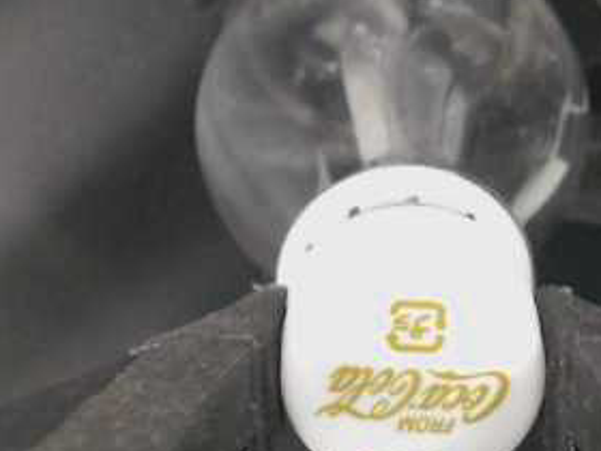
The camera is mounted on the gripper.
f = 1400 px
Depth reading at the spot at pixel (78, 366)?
347 mm
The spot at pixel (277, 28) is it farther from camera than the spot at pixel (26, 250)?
no
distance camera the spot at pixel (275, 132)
204 mm
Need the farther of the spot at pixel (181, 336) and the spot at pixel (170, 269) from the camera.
the spot at pixel (170, 269)
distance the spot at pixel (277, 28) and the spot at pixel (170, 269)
140 mm
